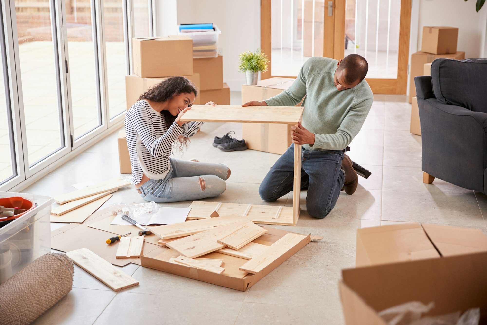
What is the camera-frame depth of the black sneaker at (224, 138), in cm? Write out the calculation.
Edges: (212, 144), (234, 132)
Physical size across the line of sight ≈ 23.1 cm
Size in pixels = √((234 − 212)² + (144 − 132)²) = 25 px
Focal length ≈ 460 px
Distance from the camera = focal length × physical size / size in pixels = 460 × 23.1 / 25 = 425.0 cm
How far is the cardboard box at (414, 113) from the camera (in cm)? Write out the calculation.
Edges: (413, 97), (417, 135)
Physical size across the line of sight ≈ 37.3 cm
Size in pixels = √((417 − 413)² + (135 − 97)²) = 38 px
Distance from the camera = focal length × physical size / size in pixels = 460 × 37.3 / 38 = 451.5 cm
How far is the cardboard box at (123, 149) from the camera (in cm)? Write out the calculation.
Edges: (122, 129), (126, 173)
Physical size across the line of sight ≈ 33.7 cm
Size in pixels = √((126 − 122)² + (173 − 129)²) = 44 px
Distance from the camera = focal length × physical size / size in pixels = 460 × 33.7 / 44 = 352.3 cm
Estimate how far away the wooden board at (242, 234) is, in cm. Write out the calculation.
Edges: (217, 242), (266, 230)
Physical size across the line of sight ≈ 26.1 cm
Size in pixels = √((266 − 217)² + (242 − 230)²) = 50 px
Distance from the camera = focal length × physical size / size in pixels = 460 × 26.1 / 50 = 240.1 cm
